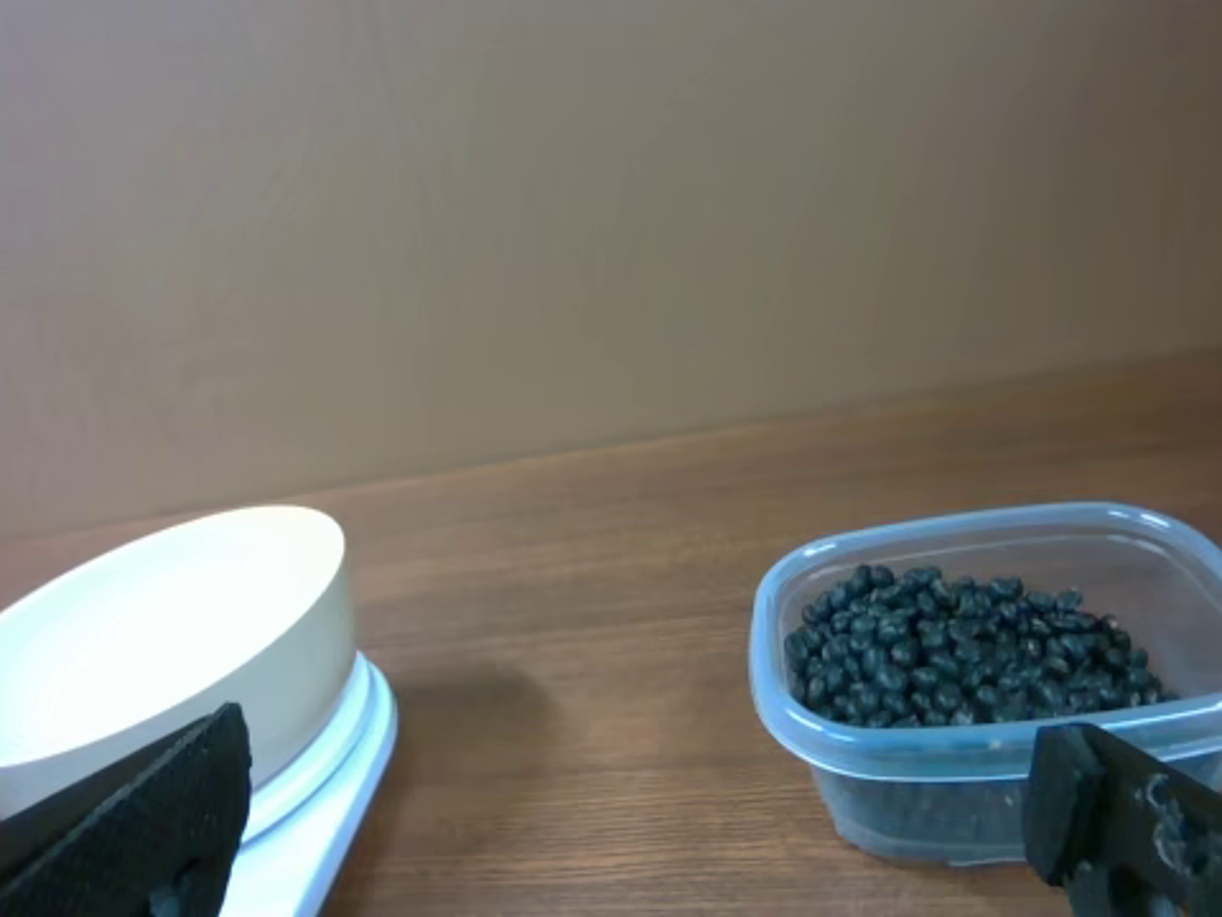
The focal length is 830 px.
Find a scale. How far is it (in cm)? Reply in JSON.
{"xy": [306, 813], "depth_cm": 32.1}
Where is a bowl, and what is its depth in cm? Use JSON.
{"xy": [197, 620], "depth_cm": 40.5}
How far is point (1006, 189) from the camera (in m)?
0.543
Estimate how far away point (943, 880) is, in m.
0.268
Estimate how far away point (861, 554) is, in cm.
32.2
